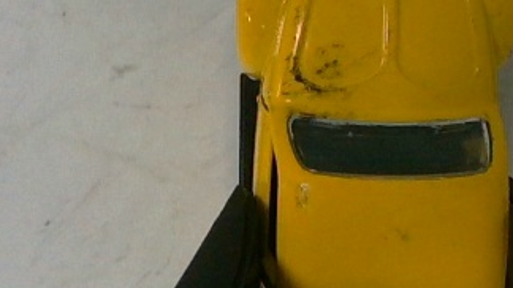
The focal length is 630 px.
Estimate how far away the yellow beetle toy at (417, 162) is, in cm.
8.8
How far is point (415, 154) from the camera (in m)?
0.086
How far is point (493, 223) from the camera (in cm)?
8.5
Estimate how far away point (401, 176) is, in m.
0.084
